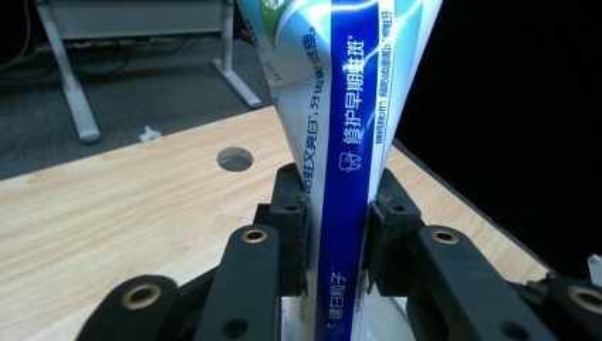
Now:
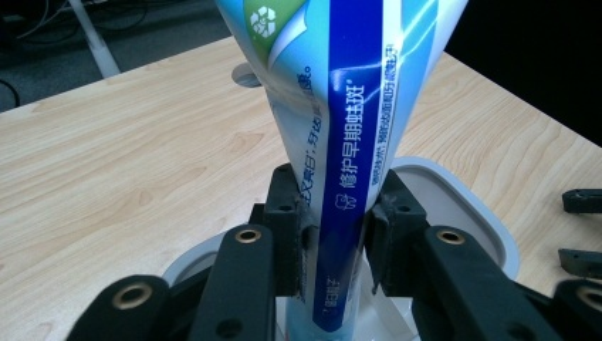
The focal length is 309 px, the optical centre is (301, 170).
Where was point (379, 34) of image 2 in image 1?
moved
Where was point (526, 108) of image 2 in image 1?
[458, 204]
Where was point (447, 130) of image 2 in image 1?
hidden
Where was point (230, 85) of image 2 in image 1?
[215, 168]
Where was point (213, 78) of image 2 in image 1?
[200, 160]
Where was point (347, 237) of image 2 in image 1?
moved
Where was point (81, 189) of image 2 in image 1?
[71, 264]
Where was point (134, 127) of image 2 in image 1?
[125, 203]
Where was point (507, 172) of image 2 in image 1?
hidden
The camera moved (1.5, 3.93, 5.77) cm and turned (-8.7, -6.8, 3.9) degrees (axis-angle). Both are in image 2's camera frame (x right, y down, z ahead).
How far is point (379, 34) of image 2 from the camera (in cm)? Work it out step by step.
Match in image 1: it moved, so can't triangulate
Depth by eye ~ 6.1 cm
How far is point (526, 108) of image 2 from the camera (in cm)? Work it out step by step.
Match in image 1: (458, 204)
Lens distortion: small
Without the rotation = (458, 204) rotated by (8.7, 6.8, -3.9) degrees = (507, 145)
Disparity in y = 145 - 108 = 37 px
Pixels from centre = 145 - 170 = -25 px
Depth = (focal length * move down - pixels from centre * move ahead) / disparity = (309 * 3.93 - (-25) * 5.77) / 37 = (1214.37 - (-144.25)) / 37 = 1358.62 / 37 = 36.7 cm
